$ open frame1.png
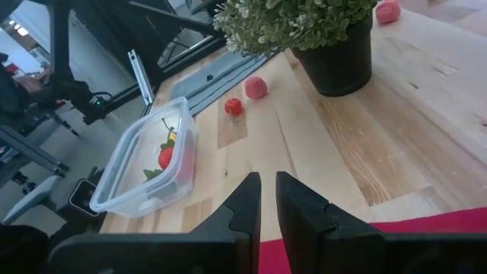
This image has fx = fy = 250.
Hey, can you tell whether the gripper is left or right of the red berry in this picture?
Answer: Right.
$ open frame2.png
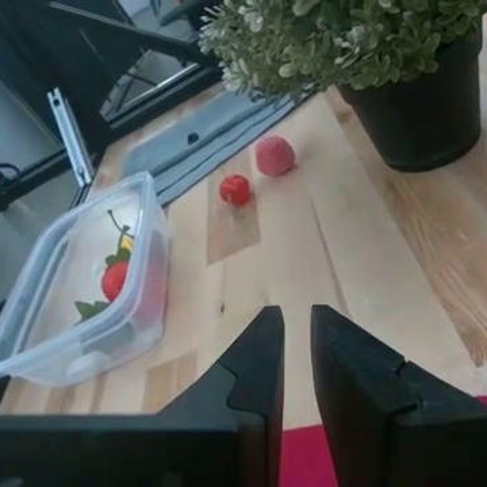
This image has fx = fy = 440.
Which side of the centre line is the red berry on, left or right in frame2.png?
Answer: Left.
